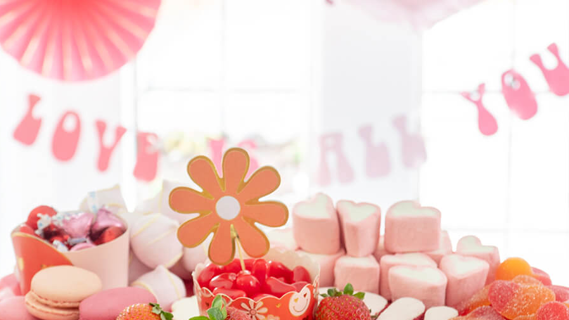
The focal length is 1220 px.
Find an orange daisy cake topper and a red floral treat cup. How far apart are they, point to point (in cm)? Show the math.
Orange daisy cake topper: pixel (229, 206), depth ≈ 71.8 cm
Red floral treat cup: pixel (272, 306), depth ≈ 70.8 cm
Gap in the image plane ≈ 6.3 cm
Depth gap = 71.8 − 70.8 = 1.0 cm
Distance = √(gap in the image plane² + depth gap²) = √(6.3² + 1.0²) = 6.4 cm
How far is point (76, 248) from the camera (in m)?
0.764
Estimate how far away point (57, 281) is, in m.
0.734
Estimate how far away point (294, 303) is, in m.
0.714
